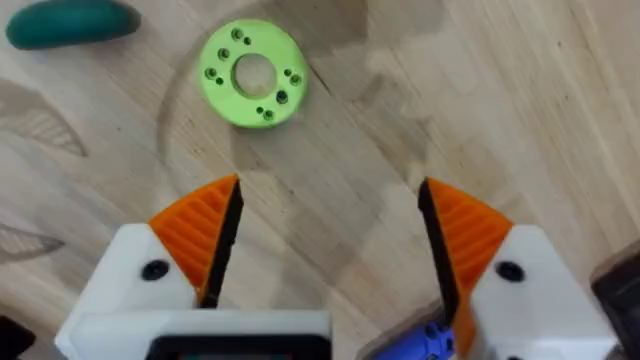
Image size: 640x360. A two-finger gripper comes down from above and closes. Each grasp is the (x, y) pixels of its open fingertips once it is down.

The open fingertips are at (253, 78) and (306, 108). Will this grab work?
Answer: Yes

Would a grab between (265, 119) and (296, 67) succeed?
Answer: No

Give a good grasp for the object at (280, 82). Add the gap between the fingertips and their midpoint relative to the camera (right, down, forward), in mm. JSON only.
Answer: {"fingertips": [[192, 43], [252, 72]], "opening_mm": 53, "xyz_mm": [-85, -98, 307]}

